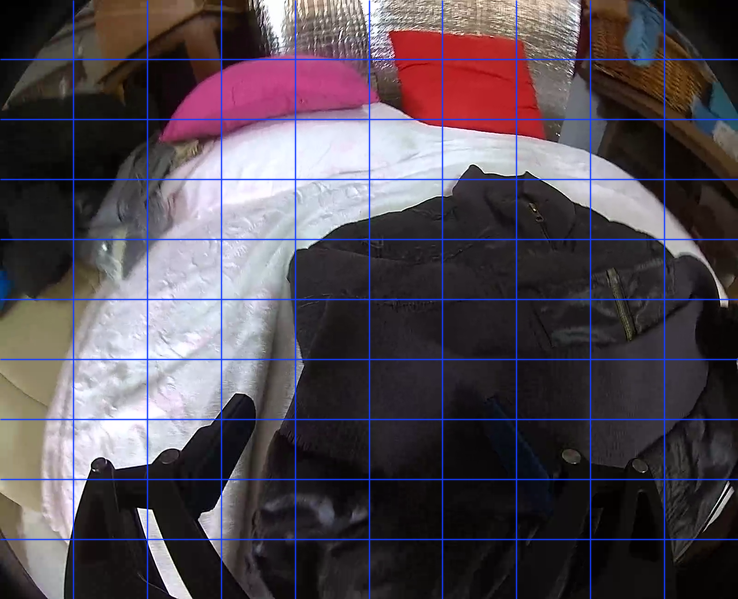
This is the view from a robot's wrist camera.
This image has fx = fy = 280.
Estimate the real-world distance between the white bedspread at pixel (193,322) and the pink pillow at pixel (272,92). 14.5 inches.
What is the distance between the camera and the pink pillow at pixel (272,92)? 12.8 inches.
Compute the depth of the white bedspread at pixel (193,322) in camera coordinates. 9.7 inches.
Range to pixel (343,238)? 9.3 inches.
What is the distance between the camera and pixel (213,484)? 2.6 inches.
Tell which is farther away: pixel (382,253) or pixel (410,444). Pixel (382,253).
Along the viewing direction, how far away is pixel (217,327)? 8.9 inches.
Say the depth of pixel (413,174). 13.9 inches.
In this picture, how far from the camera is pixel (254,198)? 16.1 inches.
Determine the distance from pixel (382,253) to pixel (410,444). 6.1 inches.
